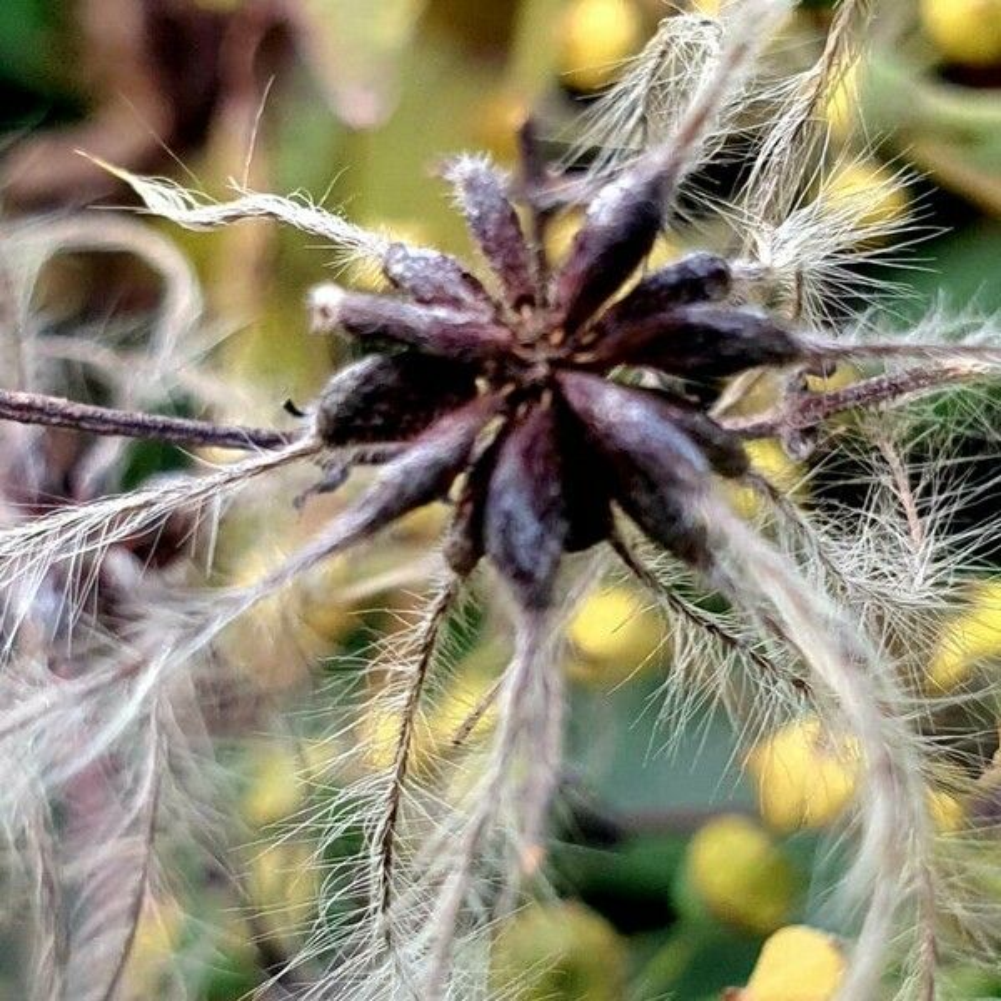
How wide do my fingers need to spread to hold the clustered seed pod at column 549, row 377 in metres?
About 0.01 meters.
What's the camera depth reading for the clustered seed pod at column 549, row 377 in metres?
About 0.05 meters.
